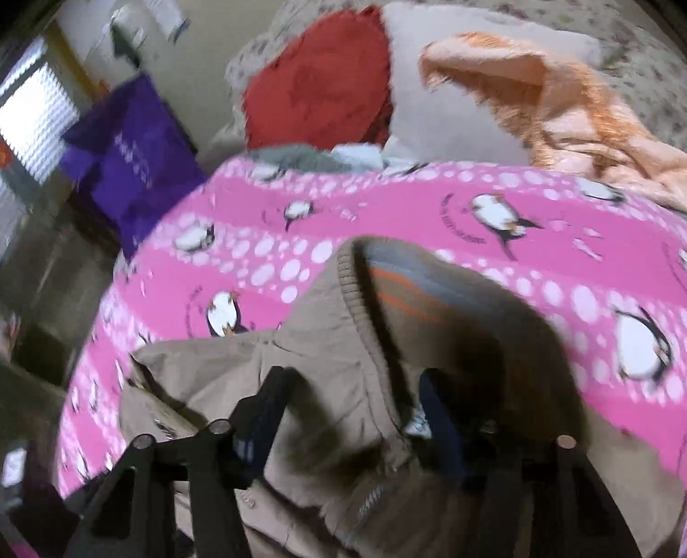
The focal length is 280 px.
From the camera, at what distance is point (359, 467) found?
0.102 m

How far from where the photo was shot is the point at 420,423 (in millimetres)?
111

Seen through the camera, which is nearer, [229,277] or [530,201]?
[530,201]

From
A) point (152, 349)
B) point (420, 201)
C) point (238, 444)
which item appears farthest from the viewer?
point (420, 201)

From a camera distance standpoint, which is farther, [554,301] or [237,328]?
[237,328]

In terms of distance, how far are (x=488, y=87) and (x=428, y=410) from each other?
408 millimetres

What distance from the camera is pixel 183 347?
0.158 metres

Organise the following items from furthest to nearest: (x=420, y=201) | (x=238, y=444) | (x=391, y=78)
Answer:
(x=391, y=78) > (x=420, y=201) > (x=238, y=444)

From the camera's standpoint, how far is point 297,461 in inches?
4.02

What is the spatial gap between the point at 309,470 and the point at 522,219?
0.648 ft

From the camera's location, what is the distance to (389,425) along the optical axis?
0.329ft

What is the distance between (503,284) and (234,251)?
21.7cm

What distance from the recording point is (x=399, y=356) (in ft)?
0.375

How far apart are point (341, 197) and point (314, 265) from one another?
92mm

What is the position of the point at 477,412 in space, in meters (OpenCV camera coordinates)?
(0.043, 0.042, 0.075)

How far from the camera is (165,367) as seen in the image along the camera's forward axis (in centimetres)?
15.4

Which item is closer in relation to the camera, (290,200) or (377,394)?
(377,394)

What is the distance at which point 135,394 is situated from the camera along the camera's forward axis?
143 millimetres

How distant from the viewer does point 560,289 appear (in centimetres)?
12.6

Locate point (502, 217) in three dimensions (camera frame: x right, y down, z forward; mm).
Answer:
(110, -45, 171)

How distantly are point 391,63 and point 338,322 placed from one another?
49.9 centimetres

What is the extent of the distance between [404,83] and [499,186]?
318 mm

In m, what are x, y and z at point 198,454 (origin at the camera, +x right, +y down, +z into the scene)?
(-0.041, 0.048, 0.059)
